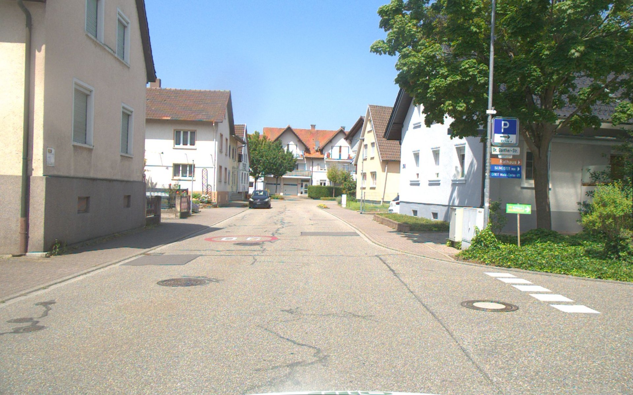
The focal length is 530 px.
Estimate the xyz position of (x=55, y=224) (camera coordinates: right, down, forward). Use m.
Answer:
(-5.89, 0.65, 11.78)

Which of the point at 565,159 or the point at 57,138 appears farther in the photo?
the point at 565,159

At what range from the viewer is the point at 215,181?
134 feet

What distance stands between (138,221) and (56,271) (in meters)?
8.86

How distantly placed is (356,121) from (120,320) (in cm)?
5862

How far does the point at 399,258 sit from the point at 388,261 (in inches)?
32.7

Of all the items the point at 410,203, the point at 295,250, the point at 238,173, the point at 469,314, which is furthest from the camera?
the point at 238,173

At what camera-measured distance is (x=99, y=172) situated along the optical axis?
578 inches

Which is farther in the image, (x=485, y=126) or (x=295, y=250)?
(x=485, y=126)

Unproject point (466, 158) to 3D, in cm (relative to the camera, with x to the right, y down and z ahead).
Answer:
(584, -138, 2156)

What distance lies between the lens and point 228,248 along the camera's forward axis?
1445 centimetres

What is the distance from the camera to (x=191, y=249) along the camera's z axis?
14.3 meters

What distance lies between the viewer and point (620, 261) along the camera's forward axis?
1099 cm

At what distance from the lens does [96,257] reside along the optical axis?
11.8m

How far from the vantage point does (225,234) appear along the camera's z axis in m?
19.0

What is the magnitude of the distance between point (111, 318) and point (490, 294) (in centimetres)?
543

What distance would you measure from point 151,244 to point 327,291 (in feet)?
27.5

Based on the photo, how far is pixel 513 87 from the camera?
16812 mm

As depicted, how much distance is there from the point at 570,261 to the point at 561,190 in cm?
1077

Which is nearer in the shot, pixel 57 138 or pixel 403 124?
pixel 57 138

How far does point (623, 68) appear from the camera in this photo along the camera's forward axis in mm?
12500

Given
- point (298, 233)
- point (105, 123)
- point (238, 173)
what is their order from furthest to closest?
point (238, 173) → point (298, 233) → point (105, 123)

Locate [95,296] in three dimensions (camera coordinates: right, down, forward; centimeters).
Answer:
(-332, 143, 782)
